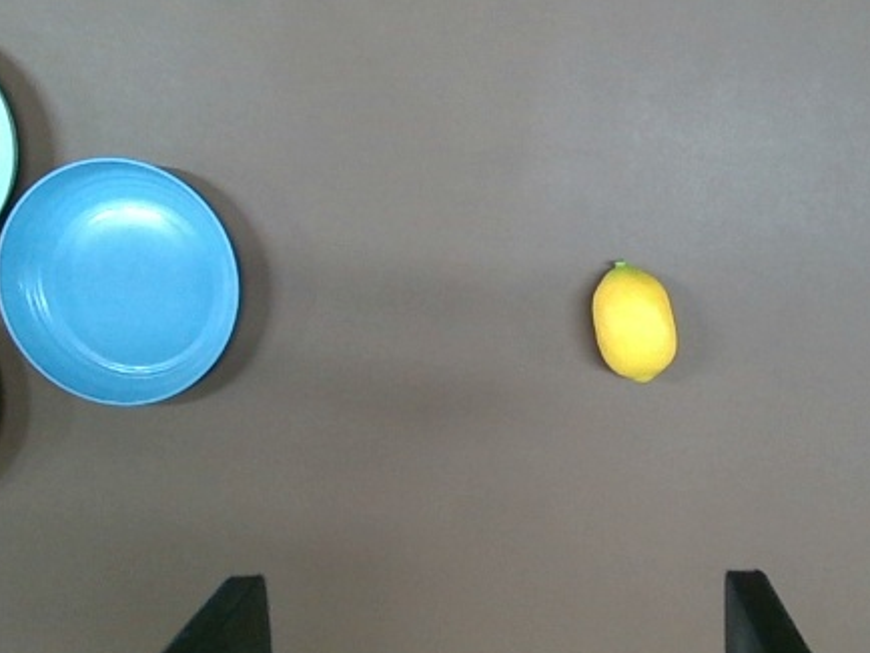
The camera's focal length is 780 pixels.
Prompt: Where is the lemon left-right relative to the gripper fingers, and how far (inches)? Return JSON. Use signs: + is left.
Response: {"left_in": -3.0}

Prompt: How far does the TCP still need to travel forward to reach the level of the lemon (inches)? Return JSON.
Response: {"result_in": 15.4}

